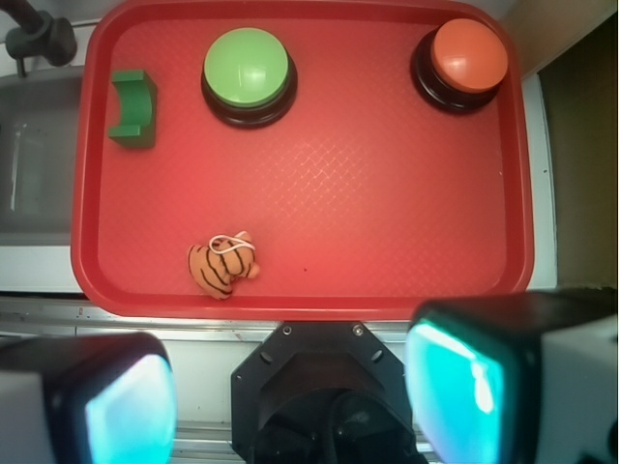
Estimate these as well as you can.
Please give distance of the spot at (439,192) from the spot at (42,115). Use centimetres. It comes to 40.5 centimeters.
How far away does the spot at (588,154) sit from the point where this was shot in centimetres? I'd say 26.8 centimeters.
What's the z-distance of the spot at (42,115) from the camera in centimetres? Somewhere near 30.5 centimeters.
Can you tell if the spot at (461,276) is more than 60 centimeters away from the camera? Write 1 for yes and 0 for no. 0
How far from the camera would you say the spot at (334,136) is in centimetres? Roughly 29.6 centimeters from the viewpoint.
